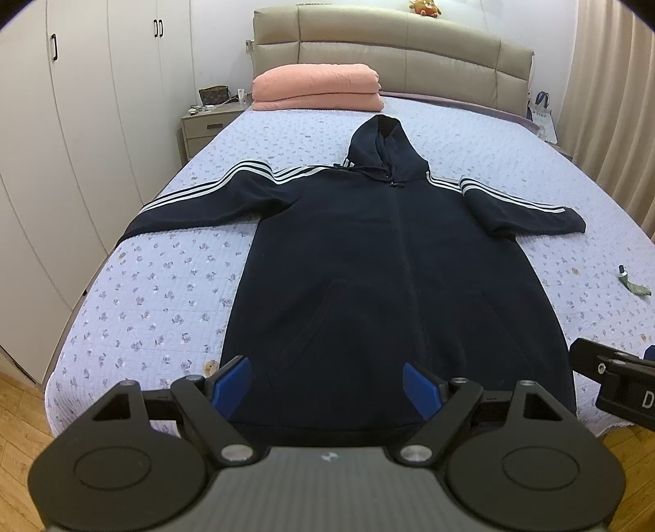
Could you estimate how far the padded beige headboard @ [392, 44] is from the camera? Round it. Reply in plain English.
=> From the viewpoint of this photo, the padded beige headboard @ [392, 44] is 143 cm away.
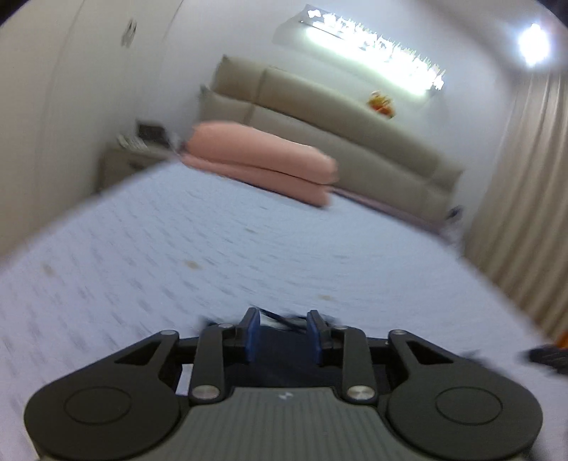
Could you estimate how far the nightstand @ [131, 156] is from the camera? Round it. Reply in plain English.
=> From the viewpoint of this photo, the nightstand @ [131, 156] is 127 cm away.
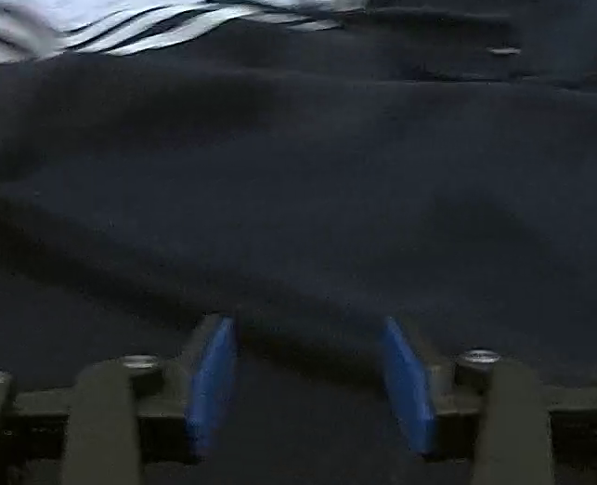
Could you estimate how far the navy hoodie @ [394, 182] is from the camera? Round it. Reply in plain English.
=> From the viewpoint of this photo, the navy hoodie @ [394, 182] is 31 cm away.
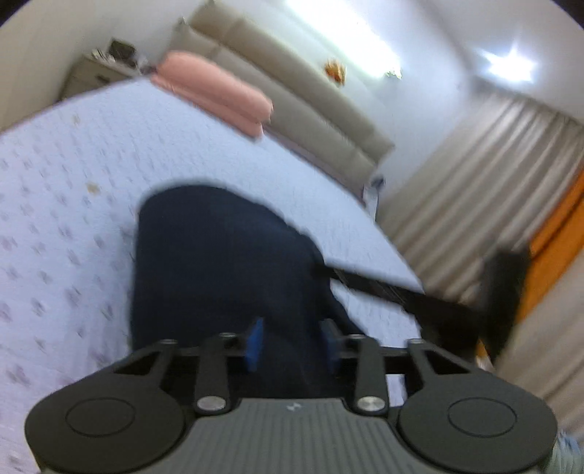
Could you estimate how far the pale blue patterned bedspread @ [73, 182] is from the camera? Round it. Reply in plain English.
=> From the viewpoint of this photo, the pale blue patterned bedspread @ [73, 182] is 25 cm away.
